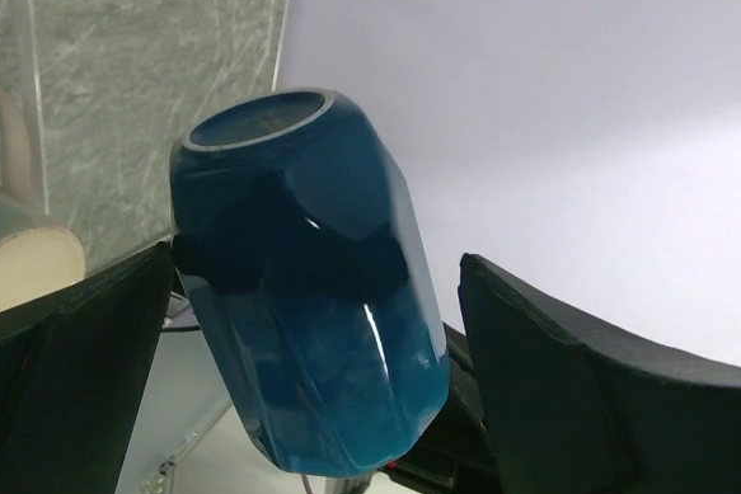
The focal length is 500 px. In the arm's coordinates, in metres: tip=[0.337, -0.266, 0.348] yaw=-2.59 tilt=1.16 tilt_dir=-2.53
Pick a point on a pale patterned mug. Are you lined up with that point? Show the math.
Pale patterned mug: at (1, 254)
Where the gripper would land, going straight down: (315, 259)
Error right in the picture ~ -0.019 m
Error up in the picture ~ -0.058 m
Picture right, in the arm's axes = (cos(yaw), sin(yaw)) = (cos(-2.59), sin(-2.59)) = (-0.852, -0.524)
Picture up, in the arm's axes = (-sin(yaw), cos(yaw)) = (0.524, -0.852)
Move = error right * picture right + error up * picture up = -0.019 * (-0.852, -0.524) + (-0.058) * (0.524, -0.852) = (-0.014, 0.059) m
Target = tip + move = (0.337, -0.266) + (-0.014, 0.059) = (0.323, -0.207) m
Length of the move = sqrt((-0.014)**2 + 0.059**2) = 0.061 m
Lined up (within 0.02 m)? 0.061 >= 0.02, so no
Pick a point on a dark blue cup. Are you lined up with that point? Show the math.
Dark blue cup: at (299, 253)
Where the gripper would land, going straight down: (315, 259)
Error right in the picture ~ -0.010 m
Error up in the picture ~ 0.017 m
Picture right, in the arm's axes = (cos(yaw), sin(yaw)) = (cos(-2.59), sin(-2.59)) = (-0.852, -0.524)
Picture up, in the arm's axes = (-sin(yaw), cos(yaw)) = (0.524, -0.852)
Move = error right * picture right + error up * picture up = -0.010 * (-0.852, -0.524) + 0.017 * (0.524, -0.852) = (0.017, -0.009) m
Target = tip + move = (0.337, -0.266) + (0.017, -0.009) = (0.354, -0.275) m
Length of the move = sqrt(0.017**2 + (-0.009)**2) = 0.019 m
Lined up (within 0.02 m)? 0.019 < 0.02, so yes
